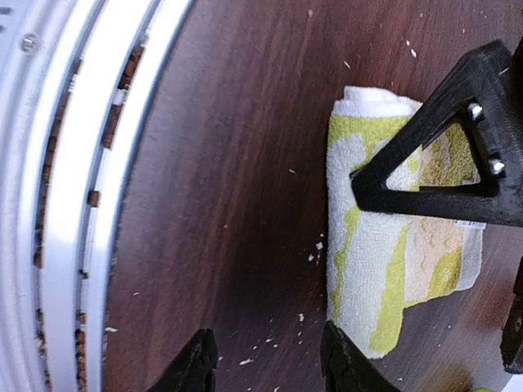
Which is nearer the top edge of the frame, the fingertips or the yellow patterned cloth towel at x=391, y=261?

the yellow patterned cloth towel at x=391, y=261

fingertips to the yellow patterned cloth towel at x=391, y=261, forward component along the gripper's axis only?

3.1 centimeters

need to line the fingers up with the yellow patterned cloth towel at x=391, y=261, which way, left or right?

right

